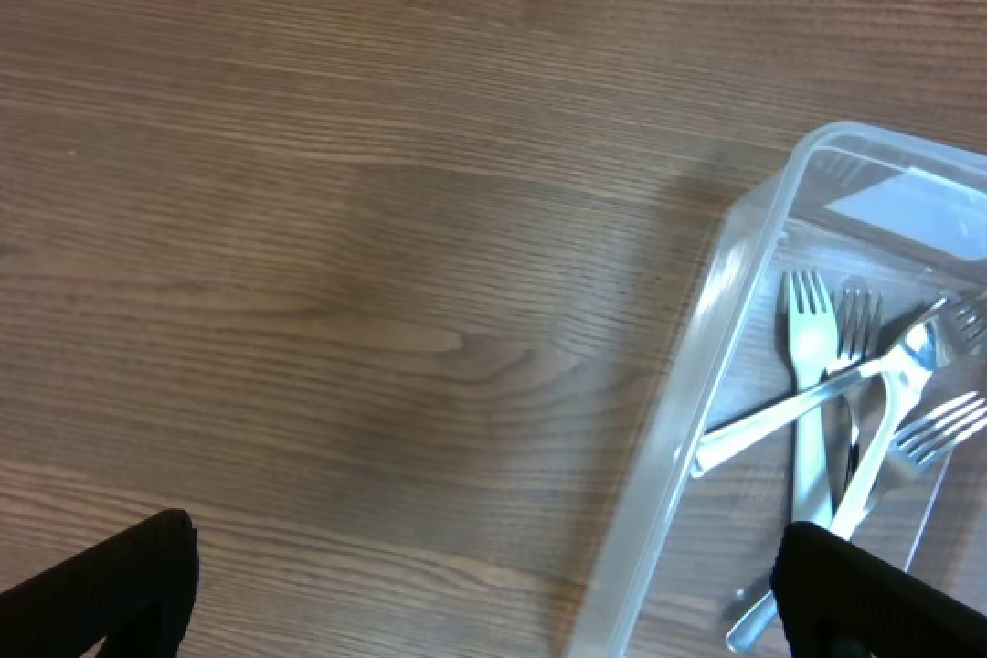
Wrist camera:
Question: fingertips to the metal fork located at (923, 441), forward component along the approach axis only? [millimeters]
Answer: 194 mm

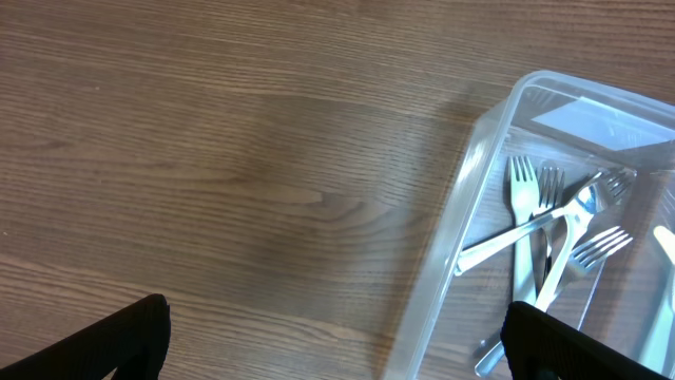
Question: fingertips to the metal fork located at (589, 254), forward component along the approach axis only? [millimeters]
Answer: 194 mm

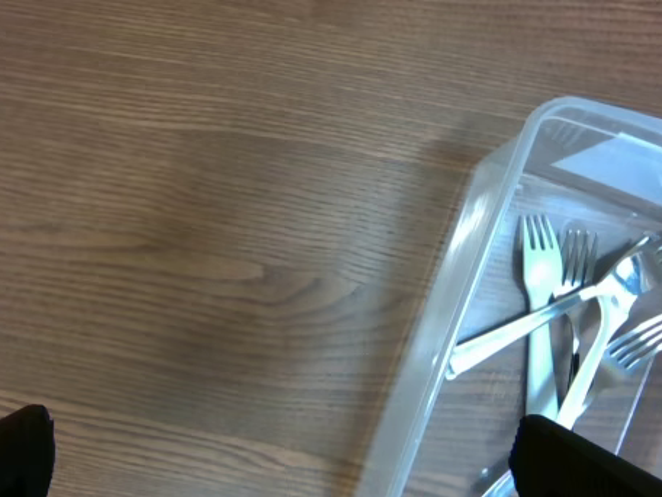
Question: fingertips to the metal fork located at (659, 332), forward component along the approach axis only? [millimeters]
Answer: 200 mm

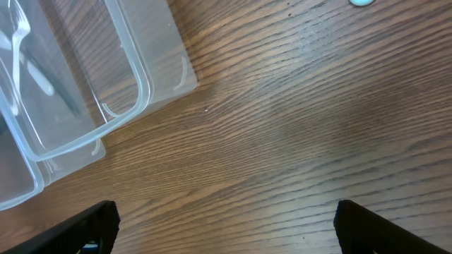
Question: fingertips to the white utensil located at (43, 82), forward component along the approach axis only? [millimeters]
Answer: 281 mm

